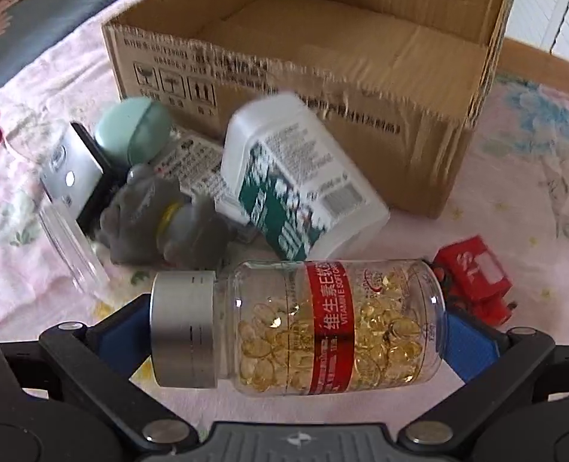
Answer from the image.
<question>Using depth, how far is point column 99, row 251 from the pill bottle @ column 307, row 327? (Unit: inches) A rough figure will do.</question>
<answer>Around 7 in, point to point.</answer>
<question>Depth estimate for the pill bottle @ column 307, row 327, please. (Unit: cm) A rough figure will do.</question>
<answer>Approximately 11 cm.</answer>
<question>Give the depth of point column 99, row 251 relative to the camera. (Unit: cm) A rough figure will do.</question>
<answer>The camera is 25 cm from point column 99, row 251.</answer>
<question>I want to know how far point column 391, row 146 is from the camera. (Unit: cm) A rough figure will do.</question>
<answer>Approximately 23 cm.</answer>
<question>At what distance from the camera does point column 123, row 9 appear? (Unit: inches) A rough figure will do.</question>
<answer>11 in from the camera.</answer>
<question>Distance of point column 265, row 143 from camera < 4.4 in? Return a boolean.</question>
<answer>false</answer>
